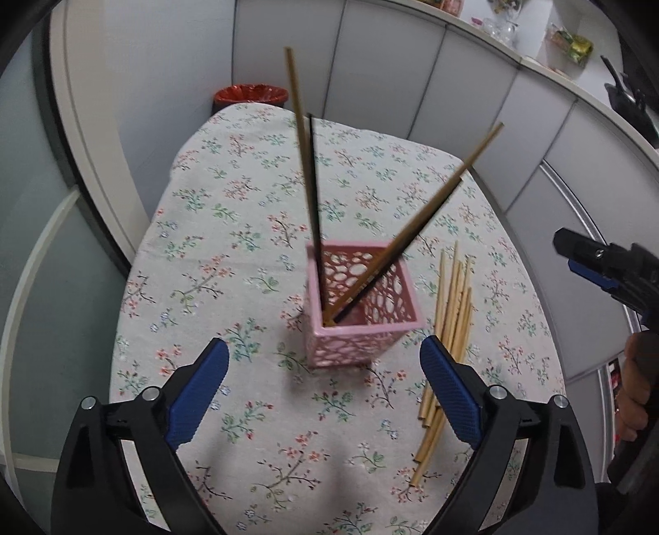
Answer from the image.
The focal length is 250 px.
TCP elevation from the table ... 117 mm
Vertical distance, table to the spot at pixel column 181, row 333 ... 0 mm
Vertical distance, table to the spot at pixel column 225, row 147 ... 17 mm
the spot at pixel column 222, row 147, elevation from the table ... 18 mm
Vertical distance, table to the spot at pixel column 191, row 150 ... 34 mm
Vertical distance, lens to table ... 243 mm
